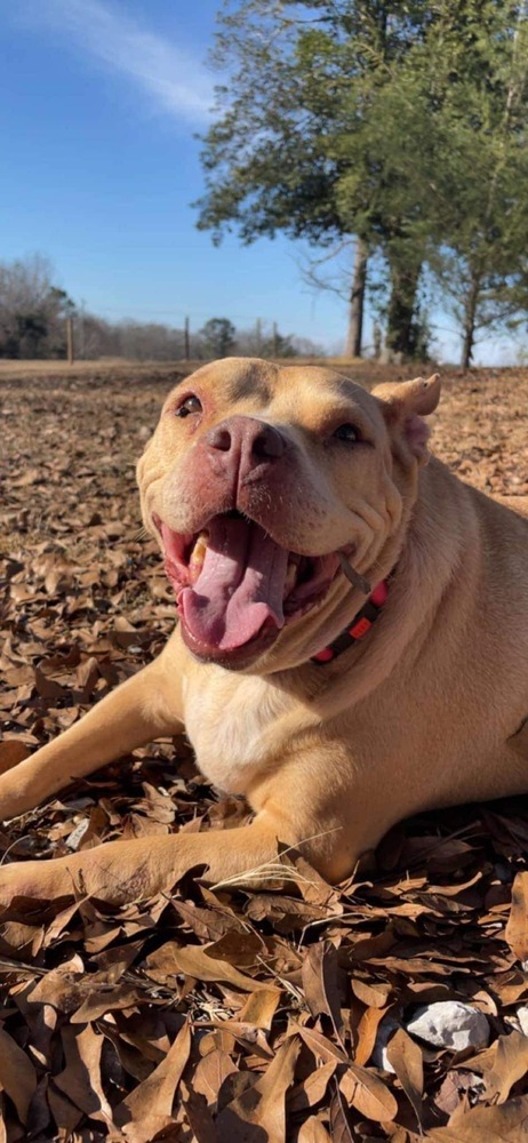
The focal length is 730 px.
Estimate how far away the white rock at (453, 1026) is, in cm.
41.6
